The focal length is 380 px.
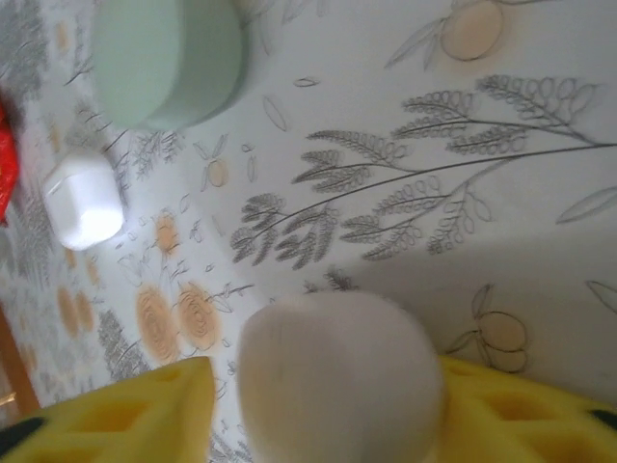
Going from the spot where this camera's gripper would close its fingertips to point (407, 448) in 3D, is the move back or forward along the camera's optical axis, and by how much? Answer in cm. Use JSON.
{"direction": "back", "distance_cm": 2.2}

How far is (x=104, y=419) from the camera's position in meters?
0.071

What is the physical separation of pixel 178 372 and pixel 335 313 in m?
0.036

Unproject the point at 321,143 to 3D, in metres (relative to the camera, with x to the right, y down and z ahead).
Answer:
(0.003, -0.023, 0.100)

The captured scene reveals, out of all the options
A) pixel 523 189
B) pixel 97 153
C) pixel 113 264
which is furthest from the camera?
pixel 113 264

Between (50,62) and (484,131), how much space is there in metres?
0.248

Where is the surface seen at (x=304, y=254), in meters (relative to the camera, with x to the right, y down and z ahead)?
(-0.002, 0.007, 0.111)

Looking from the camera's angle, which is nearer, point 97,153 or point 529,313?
point 529,313

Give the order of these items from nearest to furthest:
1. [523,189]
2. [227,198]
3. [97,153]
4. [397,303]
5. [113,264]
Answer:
[523,189], [397,303], [227,198], [97,153], [113,264]

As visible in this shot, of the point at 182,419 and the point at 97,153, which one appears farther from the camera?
the point at 97,153

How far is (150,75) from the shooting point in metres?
0.105

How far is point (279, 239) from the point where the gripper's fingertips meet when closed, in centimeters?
4.2

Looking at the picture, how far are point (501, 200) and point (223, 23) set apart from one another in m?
0.084

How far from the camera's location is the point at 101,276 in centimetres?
22.2

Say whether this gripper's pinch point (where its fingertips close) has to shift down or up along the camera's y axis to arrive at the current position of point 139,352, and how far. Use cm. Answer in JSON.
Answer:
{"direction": "down", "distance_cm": 3.1}

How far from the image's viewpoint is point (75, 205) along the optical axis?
0.563 ft

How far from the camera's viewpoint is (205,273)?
14.7 cm

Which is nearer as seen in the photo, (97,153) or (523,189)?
(523,189)

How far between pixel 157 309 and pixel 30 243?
0.722ft

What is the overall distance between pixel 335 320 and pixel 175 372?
1.45 inches

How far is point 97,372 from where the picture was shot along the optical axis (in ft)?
0.854

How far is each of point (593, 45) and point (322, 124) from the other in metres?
0.058

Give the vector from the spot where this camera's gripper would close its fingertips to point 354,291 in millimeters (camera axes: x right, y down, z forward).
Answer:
(10, -19, 8)

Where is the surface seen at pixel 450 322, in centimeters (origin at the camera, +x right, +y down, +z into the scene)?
(3.2, 2.1, 8.5)

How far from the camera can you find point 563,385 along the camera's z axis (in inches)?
2.83

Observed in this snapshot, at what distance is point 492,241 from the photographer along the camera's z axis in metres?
0.076

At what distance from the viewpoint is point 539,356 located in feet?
0.242
